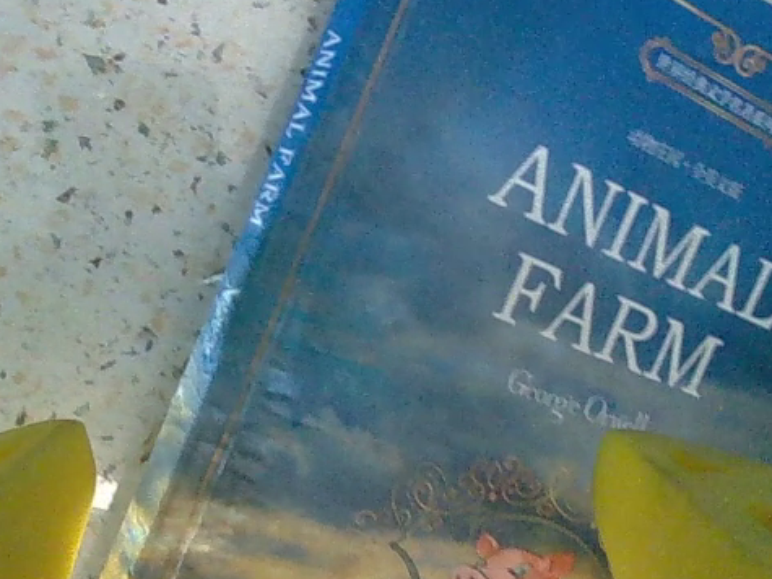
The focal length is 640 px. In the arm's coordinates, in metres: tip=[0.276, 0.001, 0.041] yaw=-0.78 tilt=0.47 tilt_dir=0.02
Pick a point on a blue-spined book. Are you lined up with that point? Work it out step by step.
Blue-spined book: pixel (551, 217)
Spot straight below the gripper: (309, 414)
Error right in the picture ≈ 0.046 m
Error up in the picture ≈ 0.033 m
Picture right, in the arm's axes = (cos(yaw), sin(yaw)) = (cos(-0.78), sin(-0.78)) = (0.711, -0.703)
Picture up, in the arm's axes = (-sin(yaw), cos(yaw)) = (0.703, 0.711)
Move = error right · picture right + error up · picture up = 0.046 · (0.711, -0.703) + 0.033 · (0.703, 0.711) = (0.056, -0.009) m
Target = tip + move = (0.276, 0.001) + (0.056, -0.009) = (0.332, -0.008) m
Length of the move = √(0.056² + (-0.009)²) = 0.057 m
Lined up (within 0.02 m)? 0.057 ≥ 0.02, so no
